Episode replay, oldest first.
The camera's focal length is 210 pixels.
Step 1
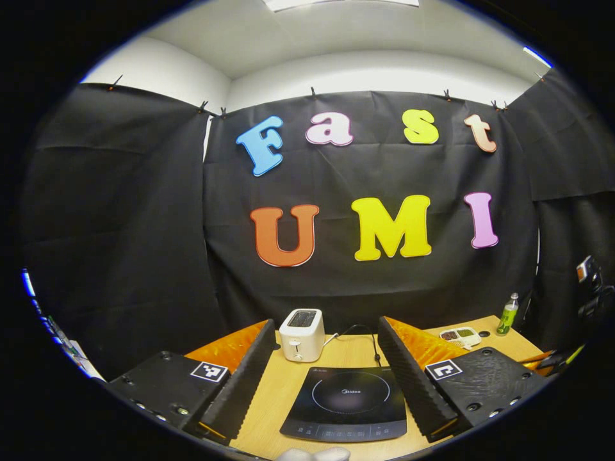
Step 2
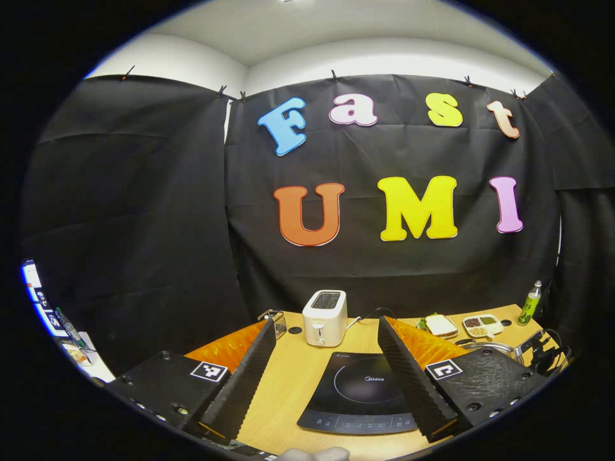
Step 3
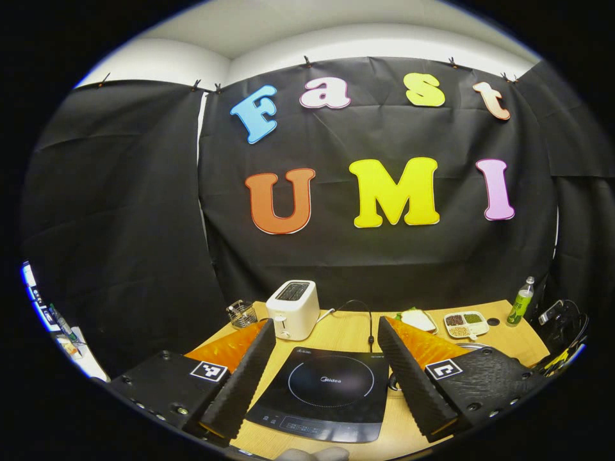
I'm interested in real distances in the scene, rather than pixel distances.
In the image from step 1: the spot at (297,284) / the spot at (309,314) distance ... 8.1 inches
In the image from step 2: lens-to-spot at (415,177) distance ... 29.0 inches
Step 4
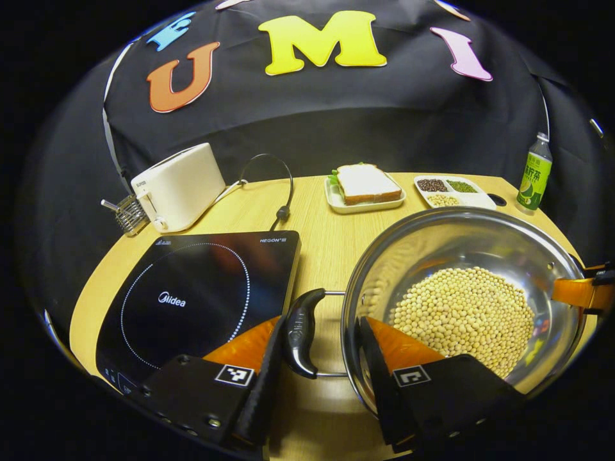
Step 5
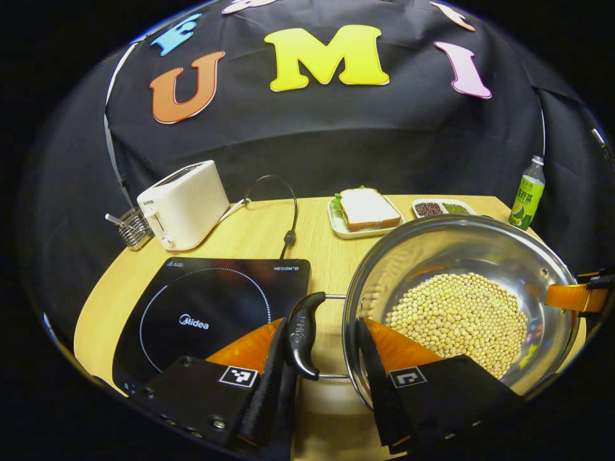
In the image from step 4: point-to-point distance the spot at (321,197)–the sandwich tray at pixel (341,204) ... 2.4 inches
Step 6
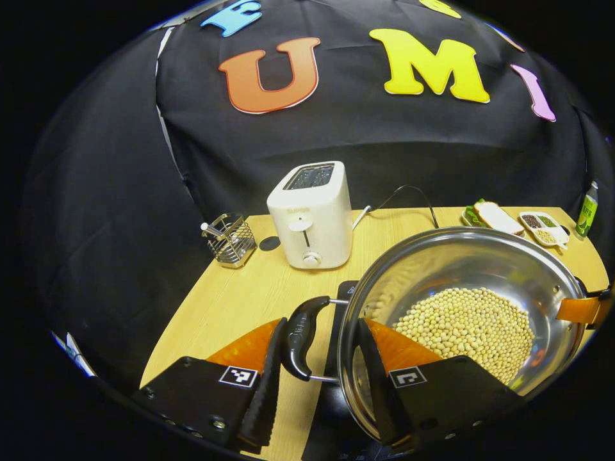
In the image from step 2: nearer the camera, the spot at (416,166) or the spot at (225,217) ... The spot at (416,166)
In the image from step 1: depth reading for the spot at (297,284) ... 34.3 inches
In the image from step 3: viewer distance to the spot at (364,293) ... 30.8 inches
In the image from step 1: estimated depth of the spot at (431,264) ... 29.8 inches
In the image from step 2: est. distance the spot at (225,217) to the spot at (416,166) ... 35.6 inches
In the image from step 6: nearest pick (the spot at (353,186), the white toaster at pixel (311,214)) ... The white toaster at pixel (311,214)
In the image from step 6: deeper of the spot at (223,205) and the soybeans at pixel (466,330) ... The spot at (223,205)
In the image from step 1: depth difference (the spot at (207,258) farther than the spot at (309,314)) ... 9.4 inches
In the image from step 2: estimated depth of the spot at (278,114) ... 34.8 inches
